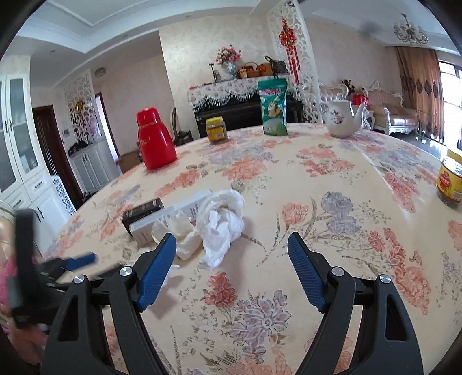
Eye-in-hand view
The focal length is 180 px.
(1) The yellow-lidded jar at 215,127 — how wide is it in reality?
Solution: About 84 millimetres
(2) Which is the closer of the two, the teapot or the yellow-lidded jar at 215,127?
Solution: The teapot
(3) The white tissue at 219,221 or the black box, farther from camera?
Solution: The black box
